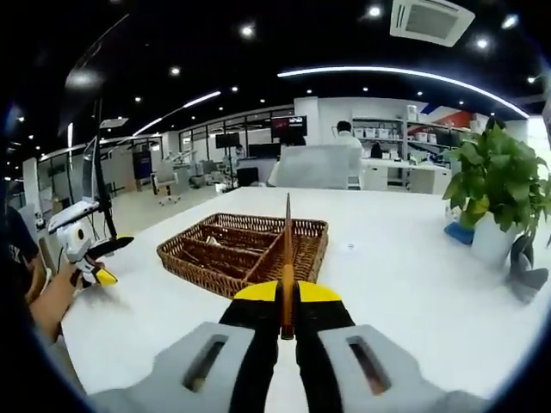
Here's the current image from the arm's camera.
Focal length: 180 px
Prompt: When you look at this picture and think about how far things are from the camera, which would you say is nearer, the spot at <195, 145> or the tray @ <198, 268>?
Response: the tray @ <198, 268>

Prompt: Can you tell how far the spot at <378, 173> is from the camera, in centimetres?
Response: 238.9 centimetres

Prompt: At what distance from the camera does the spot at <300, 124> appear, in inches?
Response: 107.6 inches

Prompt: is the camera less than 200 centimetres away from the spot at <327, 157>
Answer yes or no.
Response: yes

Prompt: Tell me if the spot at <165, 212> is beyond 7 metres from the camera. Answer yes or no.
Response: no

